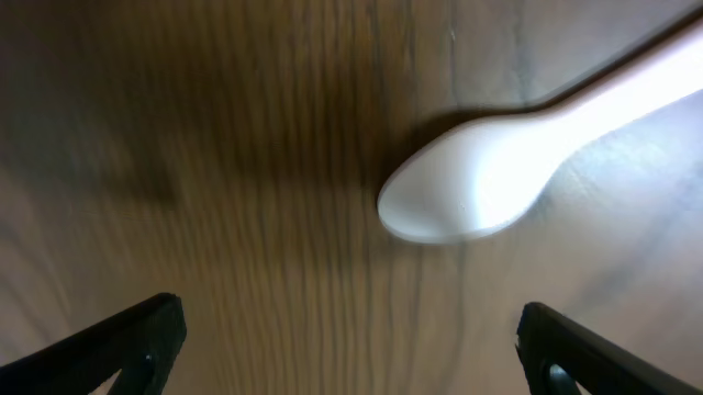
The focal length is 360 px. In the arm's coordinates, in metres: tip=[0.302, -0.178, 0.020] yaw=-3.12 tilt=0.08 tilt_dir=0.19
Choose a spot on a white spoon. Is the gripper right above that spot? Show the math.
White spoon: pixel (459, 191)
Spot straight below the gripper: (355, 256)
Error right in the picture ≈ 0.032 m
Error up in the picture ≈ 0.027 m
Picture right, in the arm's axes = (cos(yaw), sin(yaw)) = (cos(-3.12), sin(-3.12)) = (-1.000, -0.022)
Picture up, in the arm's axes = (-sin(yaw), cos(yaw)) = (0.022, -1.000)
Move = error right × picture right + error up × picture up = 0.032 × (-1.000, -0.022) + 0.027 × (0.022, -1.000) = (-0.031, -0.028) m
Target = tip + move = (0.302, -0.178) + (-0.031, -0.028) = (0.271, -0.206) m
Distance to move = √((-0.031)² + (-0.028)²) = 0.042 m
Lined up (within 0.02 m)? 0.042 ≥ 0.02, so no
